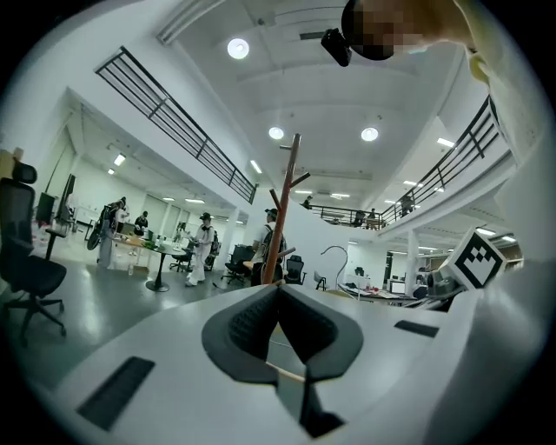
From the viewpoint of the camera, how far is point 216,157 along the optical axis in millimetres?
4033

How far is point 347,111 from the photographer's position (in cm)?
360.0

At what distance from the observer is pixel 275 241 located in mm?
463

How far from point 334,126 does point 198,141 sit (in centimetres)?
488.4

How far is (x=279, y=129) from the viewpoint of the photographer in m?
4.669

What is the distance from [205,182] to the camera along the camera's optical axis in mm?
3603

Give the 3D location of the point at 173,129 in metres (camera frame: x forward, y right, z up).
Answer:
(2.257, -2.543, 2.220)

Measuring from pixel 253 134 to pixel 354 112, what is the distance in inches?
168.07

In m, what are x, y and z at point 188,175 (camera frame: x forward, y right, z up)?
(2.998, -2.434, 1.258)

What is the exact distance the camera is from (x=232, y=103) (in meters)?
3.827

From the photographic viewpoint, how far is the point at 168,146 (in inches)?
89.03

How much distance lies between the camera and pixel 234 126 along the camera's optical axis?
446.6 cm

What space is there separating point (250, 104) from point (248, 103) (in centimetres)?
10.5

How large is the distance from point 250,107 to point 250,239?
550.4 centimetres

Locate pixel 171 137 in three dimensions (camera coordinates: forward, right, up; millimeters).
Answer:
(2295, -2570, 2020)

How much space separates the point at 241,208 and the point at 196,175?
260.6 cm

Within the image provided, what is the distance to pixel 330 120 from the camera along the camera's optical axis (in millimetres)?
4109
